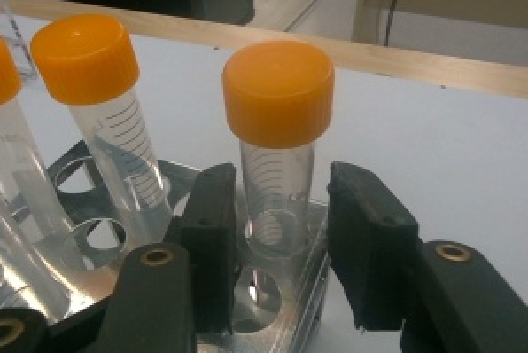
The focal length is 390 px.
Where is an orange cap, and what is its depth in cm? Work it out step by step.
Pixel: (82, 47)
Edges: (41, 74), (130, 44)
Span in pixels = sqrt((130 - 41)**2 + (74 - 44)**2) = 94 px
Real span ~ 2.0 cm
Distance = focal length * real span / span in pixels = 390 * 2.0 / 94 = 8.3 cm
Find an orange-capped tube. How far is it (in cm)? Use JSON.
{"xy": [277, 77], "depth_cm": 6.8}
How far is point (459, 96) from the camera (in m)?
0.29
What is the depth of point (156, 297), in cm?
6.2
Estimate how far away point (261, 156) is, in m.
0.08
